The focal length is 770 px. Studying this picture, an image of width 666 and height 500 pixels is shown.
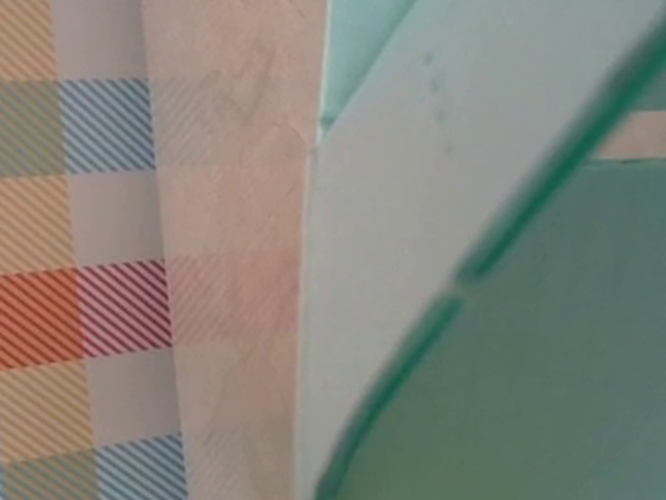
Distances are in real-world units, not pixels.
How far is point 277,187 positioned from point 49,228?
0.386 meters

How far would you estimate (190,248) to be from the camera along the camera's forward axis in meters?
0.587

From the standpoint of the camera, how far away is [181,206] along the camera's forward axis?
603 mm

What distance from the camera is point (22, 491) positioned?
0.696 metres

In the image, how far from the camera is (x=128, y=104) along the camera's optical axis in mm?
729

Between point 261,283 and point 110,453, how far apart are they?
1.261 feet

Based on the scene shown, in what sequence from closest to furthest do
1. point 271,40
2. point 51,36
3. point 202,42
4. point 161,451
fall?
point 271,40 → point 202,42 → point 51,36 → point 161,451

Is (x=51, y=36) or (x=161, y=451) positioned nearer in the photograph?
(x=51, y=36)

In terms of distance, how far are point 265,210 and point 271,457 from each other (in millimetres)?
148

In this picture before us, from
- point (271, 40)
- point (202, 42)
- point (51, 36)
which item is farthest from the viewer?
point (51, 36)

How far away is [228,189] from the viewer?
1.577 feet

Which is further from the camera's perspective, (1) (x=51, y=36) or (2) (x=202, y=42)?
(1) (x=51, y=36)

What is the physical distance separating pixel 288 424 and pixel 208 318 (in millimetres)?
162

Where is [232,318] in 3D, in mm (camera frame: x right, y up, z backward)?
(-66, -45, -499)

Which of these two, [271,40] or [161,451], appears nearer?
[271,40]

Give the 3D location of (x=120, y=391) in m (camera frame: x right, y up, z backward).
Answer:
(-0.205, -0.136, -0.729)

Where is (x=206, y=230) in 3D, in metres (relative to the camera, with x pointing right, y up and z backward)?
(-0.089, 0.014, -0.538)

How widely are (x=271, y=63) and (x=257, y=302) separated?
138 mm

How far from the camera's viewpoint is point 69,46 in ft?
2.322

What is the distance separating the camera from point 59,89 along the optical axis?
0.705 m

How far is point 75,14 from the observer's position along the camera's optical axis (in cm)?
70.9

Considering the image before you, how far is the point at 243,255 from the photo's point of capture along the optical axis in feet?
1.517

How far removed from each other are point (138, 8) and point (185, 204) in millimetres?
254
